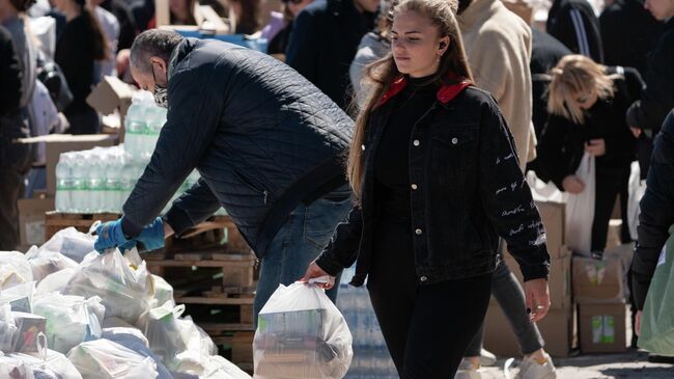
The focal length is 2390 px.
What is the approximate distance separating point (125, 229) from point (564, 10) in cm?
761

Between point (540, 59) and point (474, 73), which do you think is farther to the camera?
point (540, 59)

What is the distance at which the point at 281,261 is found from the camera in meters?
8.60

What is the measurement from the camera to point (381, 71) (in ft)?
24.5

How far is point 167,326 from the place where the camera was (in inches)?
397

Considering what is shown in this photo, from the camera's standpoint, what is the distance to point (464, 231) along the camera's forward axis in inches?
280

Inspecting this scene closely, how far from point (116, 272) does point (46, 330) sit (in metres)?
0.71

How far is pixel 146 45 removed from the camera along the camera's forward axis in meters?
8.76

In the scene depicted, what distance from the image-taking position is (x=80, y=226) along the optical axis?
1193 centimetres

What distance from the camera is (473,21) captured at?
1094 cm

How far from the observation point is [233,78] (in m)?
8.52

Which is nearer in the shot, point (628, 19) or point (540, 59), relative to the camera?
point (540, 59)

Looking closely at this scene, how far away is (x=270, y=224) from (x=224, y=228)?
4505 mm

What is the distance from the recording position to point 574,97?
13459 millimetres

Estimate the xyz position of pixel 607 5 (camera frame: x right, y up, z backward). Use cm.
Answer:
(205, 140, -1820)

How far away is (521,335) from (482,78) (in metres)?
1.25

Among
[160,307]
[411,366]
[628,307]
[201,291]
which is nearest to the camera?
[411,366]

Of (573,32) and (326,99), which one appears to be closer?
(326,99)

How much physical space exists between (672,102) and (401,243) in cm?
531

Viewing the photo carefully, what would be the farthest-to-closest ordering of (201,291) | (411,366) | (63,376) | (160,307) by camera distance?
(201,291) > (160,307) > (63,376) > (411,366)

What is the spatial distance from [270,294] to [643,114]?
4.36 meters

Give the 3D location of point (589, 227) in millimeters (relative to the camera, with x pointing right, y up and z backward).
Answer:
(1458, -222, -13815)

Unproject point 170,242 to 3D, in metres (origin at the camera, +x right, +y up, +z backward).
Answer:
(-0.83, -0.26, -11.93)
